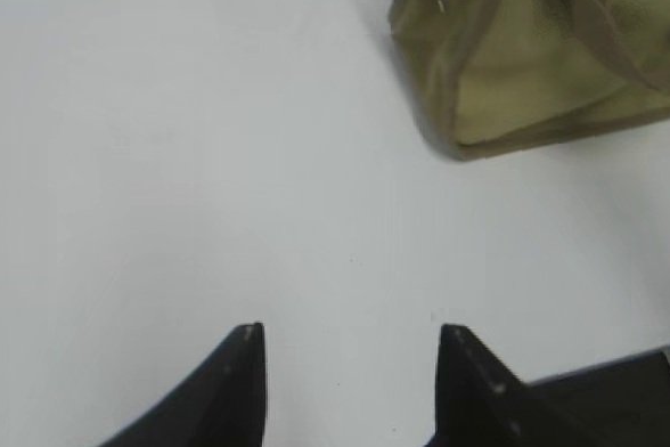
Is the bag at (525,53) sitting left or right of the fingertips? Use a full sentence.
Aligning the TCP with the bag at (525,53) requires a shift to the right.
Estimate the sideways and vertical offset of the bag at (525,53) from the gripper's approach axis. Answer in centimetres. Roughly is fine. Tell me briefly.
The gripper should go 11 cm right and 5 cm up.
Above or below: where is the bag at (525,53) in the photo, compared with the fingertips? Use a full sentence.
In the photo, the bag at (525,53) is above the fingertips.
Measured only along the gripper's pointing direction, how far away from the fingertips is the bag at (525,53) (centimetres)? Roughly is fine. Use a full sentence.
The approach depth from the fingertips to the bag at (525,53) is about 25 cm.
